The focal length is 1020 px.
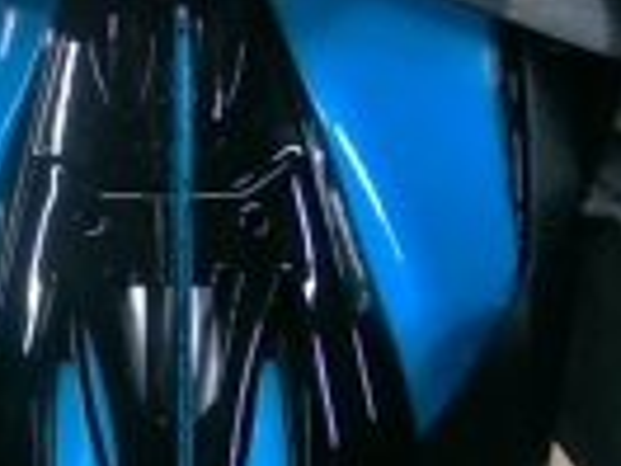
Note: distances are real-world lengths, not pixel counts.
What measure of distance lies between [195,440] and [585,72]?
0.130ft

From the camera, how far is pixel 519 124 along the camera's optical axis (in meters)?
0.08

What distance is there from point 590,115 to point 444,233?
0.047 feet

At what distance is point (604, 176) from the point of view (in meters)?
0.09

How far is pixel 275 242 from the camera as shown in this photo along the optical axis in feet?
0.26

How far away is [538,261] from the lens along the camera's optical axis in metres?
0.08

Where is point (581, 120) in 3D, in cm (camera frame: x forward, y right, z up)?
(8.3, 1.9, 0.9)

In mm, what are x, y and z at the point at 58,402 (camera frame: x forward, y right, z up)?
(77, -19, -13)

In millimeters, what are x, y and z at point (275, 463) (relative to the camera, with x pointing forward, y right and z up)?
(80, -3, -17)

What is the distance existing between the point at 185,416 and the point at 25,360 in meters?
0.01

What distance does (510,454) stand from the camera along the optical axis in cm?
8.5

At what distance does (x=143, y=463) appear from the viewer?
0.256 feet

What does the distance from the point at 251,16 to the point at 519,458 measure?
0.04 meters

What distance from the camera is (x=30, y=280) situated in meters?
0.07

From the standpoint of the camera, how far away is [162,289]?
77 millimetres

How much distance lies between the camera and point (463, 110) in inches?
3.14

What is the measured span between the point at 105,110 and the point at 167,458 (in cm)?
2.6
